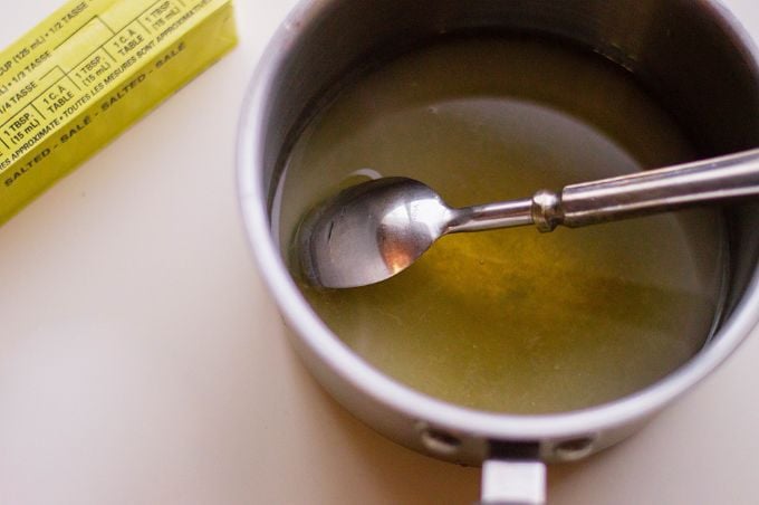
Q: Determine whether the melted butter is wider than 30 cm.
A: no
